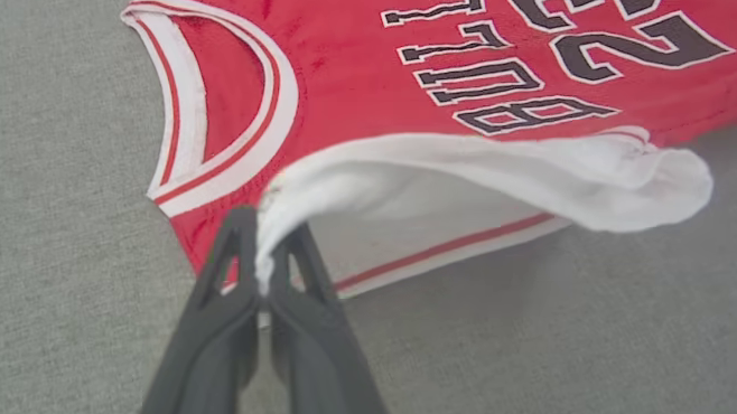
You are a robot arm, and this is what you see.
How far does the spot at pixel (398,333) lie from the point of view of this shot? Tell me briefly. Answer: Maybe 9.5 inches.
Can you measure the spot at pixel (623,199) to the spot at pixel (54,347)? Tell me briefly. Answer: I get 8.5 inches.
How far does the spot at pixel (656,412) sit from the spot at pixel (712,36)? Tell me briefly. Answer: They're about 8.4 inches apart.
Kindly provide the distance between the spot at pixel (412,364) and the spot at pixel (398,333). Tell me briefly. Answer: Straight line: 0.5 inches.
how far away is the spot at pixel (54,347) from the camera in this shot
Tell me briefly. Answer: Maybe 8.5 inches.
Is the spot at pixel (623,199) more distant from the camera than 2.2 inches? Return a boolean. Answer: True
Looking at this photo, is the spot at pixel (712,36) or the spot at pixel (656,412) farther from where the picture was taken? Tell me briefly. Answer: That would be the spot at pixel (712,36).
